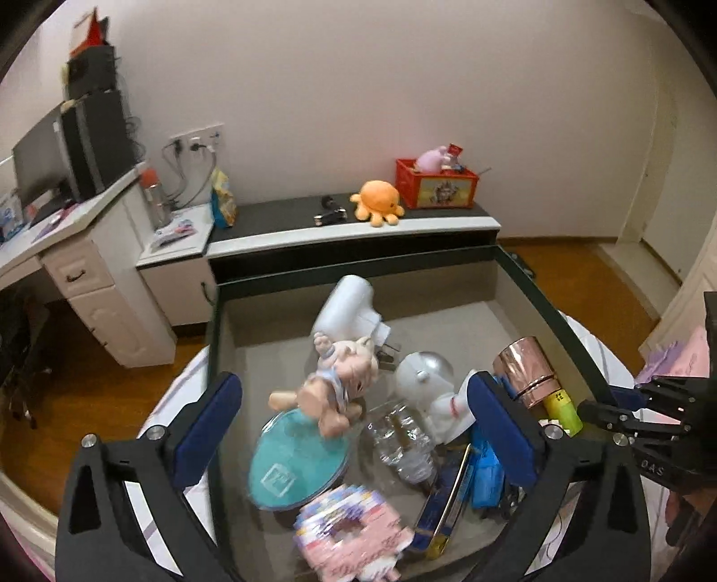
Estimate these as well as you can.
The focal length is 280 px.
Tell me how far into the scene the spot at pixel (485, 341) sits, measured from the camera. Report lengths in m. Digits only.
0.24

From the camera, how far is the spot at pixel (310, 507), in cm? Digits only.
11

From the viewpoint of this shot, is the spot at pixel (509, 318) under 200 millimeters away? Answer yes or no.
No

